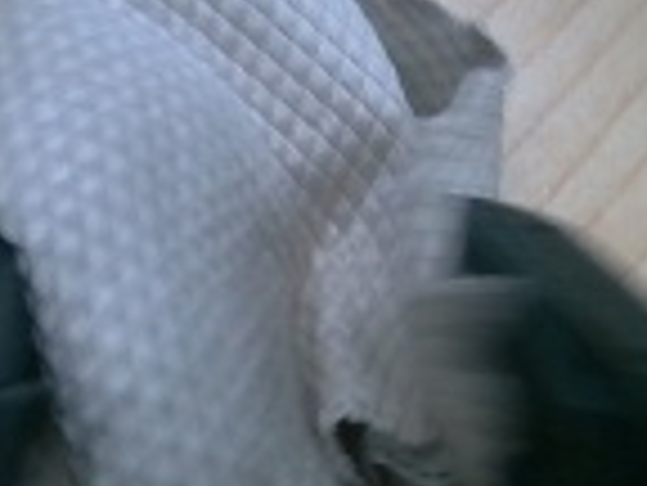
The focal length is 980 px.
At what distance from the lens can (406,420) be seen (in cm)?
10.1

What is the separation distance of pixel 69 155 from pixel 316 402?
0.036 metres

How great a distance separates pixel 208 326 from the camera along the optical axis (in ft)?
0.297

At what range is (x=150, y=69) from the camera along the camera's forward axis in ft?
0.327

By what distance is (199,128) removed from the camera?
10.2cm

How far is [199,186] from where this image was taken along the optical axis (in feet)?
0.318

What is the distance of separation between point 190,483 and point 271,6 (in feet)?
0.188

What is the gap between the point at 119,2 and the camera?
0.106 m

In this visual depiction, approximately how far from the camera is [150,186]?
92mm

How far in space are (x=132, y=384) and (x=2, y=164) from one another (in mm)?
24

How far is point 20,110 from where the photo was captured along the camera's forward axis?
0.294ft

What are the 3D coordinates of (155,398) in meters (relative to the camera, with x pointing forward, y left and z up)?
(0.084, 0.015, -0.014)

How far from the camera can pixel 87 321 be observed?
8.3cm

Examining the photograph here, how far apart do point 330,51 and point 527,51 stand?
0.216 feet

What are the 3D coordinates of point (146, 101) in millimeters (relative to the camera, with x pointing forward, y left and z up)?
(96, 18, 14)

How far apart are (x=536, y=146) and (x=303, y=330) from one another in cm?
7.5

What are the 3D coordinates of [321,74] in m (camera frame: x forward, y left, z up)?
(0.117, 0.001, 0.020)
